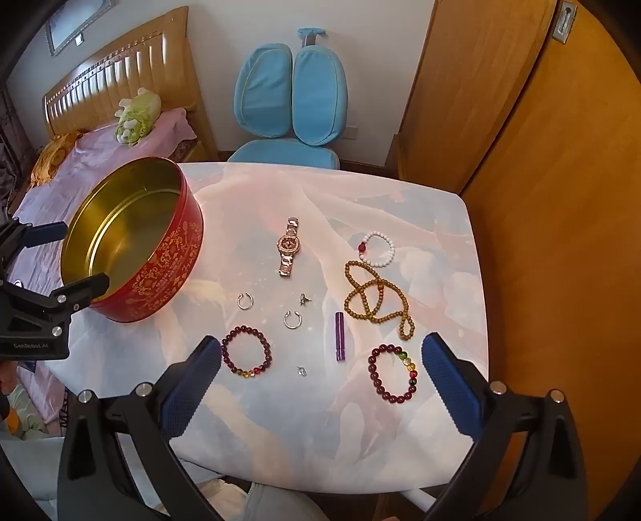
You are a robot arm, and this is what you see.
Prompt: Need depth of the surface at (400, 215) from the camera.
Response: about 15.1 inches

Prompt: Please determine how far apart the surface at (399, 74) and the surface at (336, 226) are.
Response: about 38.9 inches

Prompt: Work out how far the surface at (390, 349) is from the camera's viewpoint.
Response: about 11.2 inches

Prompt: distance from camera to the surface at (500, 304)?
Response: about 13.5 inches

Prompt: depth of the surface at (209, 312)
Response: about 11.7 inches

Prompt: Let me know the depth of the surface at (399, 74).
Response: about 32.3 inches

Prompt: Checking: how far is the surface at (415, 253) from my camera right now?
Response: about 13.9 inches

